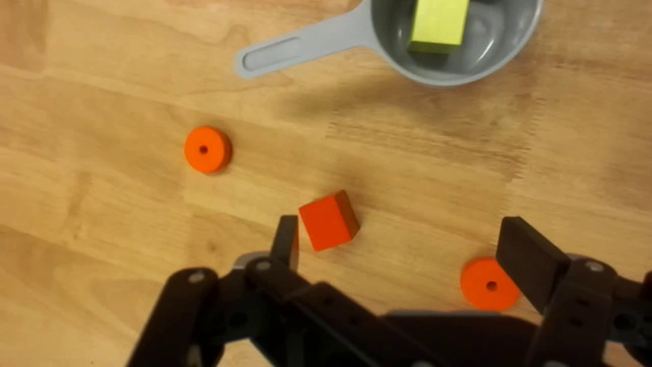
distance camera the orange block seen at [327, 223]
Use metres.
0.246 m

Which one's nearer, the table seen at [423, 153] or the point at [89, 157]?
the table seen at [423, 153]

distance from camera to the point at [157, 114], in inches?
12.1 in

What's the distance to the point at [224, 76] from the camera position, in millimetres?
289 mm

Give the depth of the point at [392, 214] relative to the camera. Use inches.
10.5 in

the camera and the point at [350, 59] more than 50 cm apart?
no

